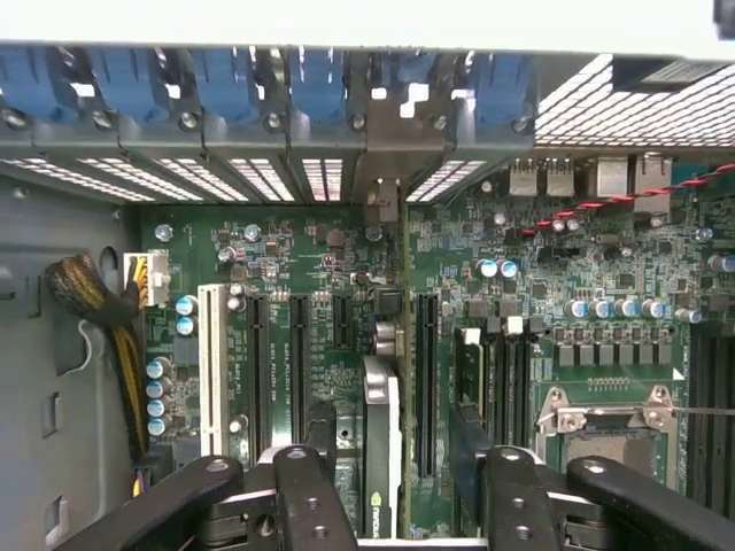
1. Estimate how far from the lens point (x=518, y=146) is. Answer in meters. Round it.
0.11 m
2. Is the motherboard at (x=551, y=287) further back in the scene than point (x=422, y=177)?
yes
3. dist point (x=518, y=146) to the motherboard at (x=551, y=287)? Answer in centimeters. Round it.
13 cm
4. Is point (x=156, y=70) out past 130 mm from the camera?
no
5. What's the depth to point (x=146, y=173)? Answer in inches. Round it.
6 in
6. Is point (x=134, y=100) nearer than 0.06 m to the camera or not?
no
